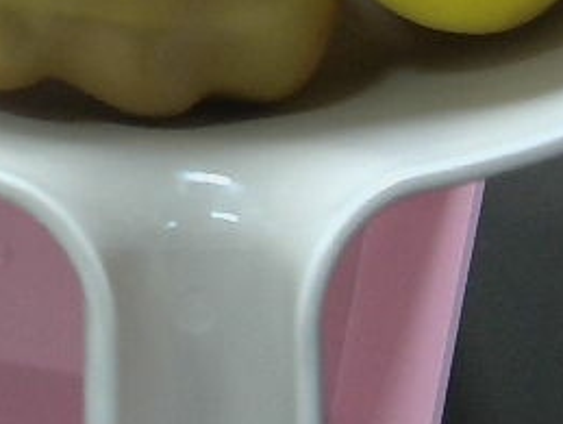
Query: how far away is point (485, 5) from the camera in this shot
Roughly is fine.
Result: 148 mm
Query: Quick one: depth of point (298, 101)? Roughly is fine.
Result: 158 mm
Query: how far is it point (298, 101) to point (174, 7)
Roughly is fine.
Result: 27 mm
Query: Which of point (66, 338) and point (174, 7) is at the greater distance from the camera?
Result: Point (66, 338)
Query: Let me know how far beyond point (44, 155) point (533, 351) sits along the viewing direction. Roughly is fine.
Result: 324 mm
Query: What's the z-distance of point (144, 16) from the camera? Roughly is fine.
Result: 141 mm
Query: What is the Euclidean distance between point (66, 338) and point (144, 16)? Roughly is fine.
Result: 302 mm
